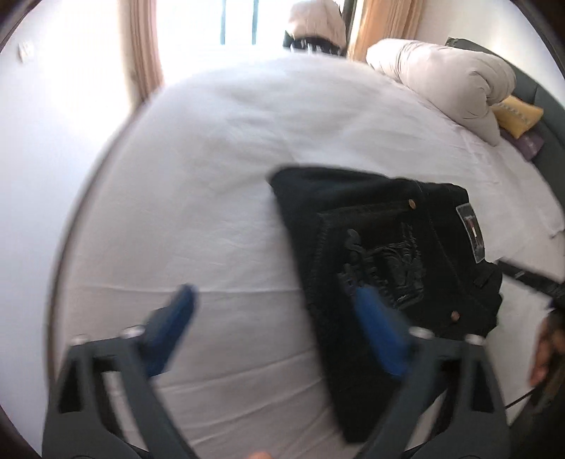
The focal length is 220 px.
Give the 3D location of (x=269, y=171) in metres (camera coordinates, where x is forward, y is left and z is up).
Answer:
(0.276, 0.009, 0.074)

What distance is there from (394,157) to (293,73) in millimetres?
466

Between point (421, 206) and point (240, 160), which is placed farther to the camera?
point (240, 160)

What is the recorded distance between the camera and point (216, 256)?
196 mm

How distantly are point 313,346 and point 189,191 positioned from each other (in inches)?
8.14

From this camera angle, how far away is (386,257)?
17.4 centimetres

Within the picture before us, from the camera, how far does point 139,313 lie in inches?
6.01

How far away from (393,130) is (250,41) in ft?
6.652

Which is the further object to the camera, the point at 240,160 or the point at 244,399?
the point at 240,160

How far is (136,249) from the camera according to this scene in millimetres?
186

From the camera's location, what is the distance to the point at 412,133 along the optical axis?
41.7 centimetres

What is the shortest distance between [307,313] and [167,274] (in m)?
0.129

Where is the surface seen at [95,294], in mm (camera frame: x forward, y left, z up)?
(152, 178, -66)

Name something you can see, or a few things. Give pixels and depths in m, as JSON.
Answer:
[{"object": "black denim pants", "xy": [381, 247], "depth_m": 0.178}, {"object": "white bed sheet", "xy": [218, 148], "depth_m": 0.291}]

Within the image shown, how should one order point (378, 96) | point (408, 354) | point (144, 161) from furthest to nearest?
point (378, 96) > point (144, 161) > point (408, 354)

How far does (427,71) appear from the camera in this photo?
598 millimetres

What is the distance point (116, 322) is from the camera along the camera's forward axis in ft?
0.467

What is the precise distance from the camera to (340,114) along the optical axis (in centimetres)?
41.8
